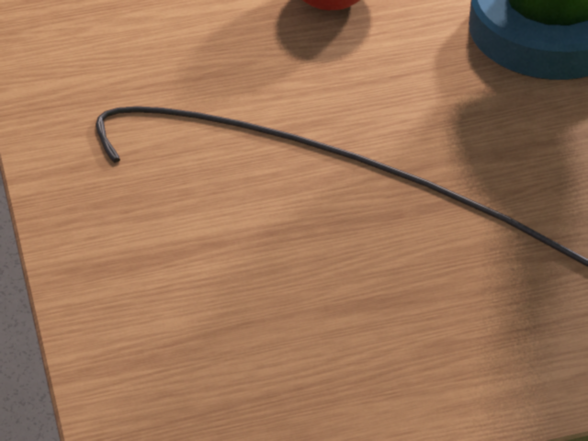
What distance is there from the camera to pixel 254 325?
106.9cm

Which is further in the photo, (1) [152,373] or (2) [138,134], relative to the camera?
(2) [138,134]

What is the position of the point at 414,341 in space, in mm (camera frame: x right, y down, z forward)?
(80, 80, 1058)

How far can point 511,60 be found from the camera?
4.107 feet

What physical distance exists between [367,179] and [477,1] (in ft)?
0.647

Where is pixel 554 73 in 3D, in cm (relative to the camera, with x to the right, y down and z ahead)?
(20.2, -11.4, 124.6)

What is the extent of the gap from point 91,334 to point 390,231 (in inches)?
8.83

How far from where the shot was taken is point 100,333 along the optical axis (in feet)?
3.491

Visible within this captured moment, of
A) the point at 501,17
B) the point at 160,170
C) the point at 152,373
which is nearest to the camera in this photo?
the point at 152,373

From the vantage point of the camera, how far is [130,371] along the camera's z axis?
1040 mm

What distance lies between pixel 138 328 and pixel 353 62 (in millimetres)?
322

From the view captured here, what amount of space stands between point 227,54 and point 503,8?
22.1cm

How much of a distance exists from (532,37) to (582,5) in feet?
0.150

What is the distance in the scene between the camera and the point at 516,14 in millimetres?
1259

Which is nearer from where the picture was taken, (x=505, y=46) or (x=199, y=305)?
(x=199, y=305)

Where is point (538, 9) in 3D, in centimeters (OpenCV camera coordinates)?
(18.9, -16.3, 124.4)

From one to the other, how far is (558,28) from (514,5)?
0.041 metres

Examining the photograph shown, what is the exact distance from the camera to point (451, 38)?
4.247 ft

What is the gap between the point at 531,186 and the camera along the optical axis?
116.7 centimetres

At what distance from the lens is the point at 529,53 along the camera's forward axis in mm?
1239

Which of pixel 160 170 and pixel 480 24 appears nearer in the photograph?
pixel 160 170

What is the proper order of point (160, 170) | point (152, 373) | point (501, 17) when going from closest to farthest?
point (152, 373) → point (160, 170) → point (501, 17)

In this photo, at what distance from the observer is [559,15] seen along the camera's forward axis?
124.2cm
